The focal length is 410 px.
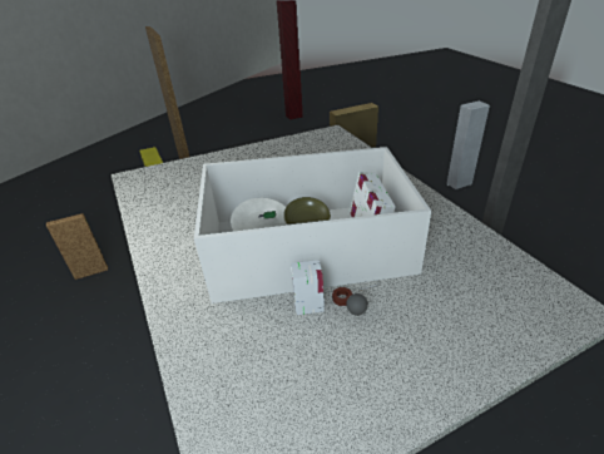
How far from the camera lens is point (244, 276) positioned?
1.09 metres

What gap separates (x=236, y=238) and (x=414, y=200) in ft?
1.65

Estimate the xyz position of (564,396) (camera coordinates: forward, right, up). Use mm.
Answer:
(1576, 1074, -695)

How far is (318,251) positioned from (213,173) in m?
0.48

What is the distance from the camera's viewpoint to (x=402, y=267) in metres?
1.15

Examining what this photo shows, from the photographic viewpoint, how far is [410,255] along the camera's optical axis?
44.41 inches

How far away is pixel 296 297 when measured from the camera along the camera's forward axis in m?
1.04

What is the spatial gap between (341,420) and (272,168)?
2.665 feet

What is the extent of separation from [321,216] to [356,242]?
25.0 cm

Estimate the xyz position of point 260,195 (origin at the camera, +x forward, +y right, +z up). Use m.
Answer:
(1.408, -0.140, 0.107)

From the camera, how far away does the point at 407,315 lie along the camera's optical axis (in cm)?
104.9

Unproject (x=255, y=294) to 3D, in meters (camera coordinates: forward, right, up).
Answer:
(1.133, -0.128, -0.185)

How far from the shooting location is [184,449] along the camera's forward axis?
805 mm

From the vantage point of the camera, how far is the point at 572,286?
109.5cm

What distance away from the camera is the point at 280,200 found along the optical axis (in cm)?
142.8

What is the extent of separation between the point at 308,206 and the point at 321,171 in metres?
0.14

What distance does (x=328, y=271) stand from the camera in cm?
112.2
